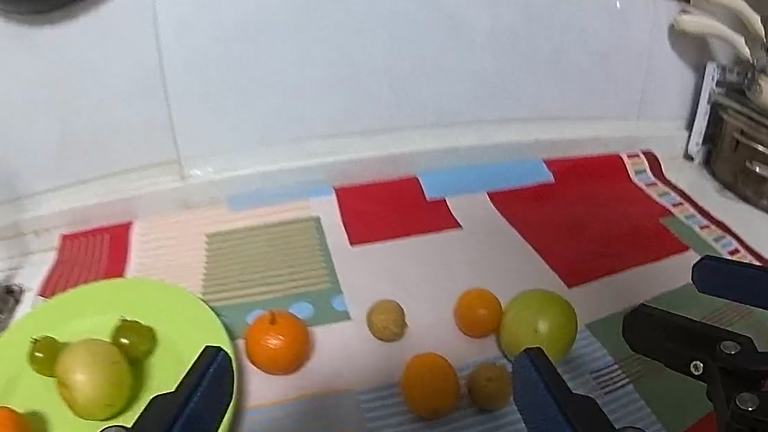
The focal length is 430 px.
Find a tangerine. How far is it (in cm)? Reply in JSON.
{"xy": [277, 341], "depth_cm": 23.9}
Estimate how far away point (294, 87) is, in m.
0.381
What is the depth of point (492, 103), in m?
0.445
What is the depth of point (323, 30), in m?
0.357
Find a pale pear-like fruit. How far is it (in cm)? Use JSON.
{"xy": [94, 379], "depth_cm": 19.3}
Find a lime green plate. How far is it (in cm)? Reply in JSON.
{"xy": [30, 322], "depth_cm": 25.2}
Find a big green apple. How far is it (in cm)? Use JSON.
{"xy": [537, 326], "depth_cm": 23.1}
